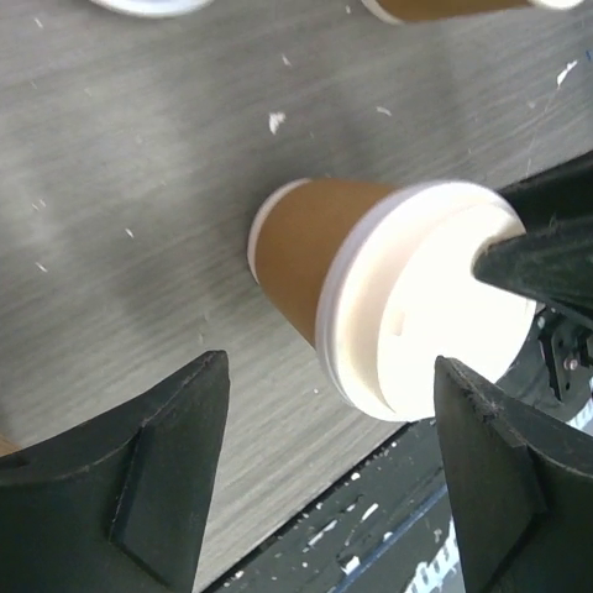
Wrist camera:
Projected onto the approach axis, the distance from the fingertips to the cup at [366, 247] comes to 3.1 cm.
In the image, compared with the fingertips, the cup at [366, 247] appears higher.
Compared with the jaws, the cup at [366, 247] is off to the right.
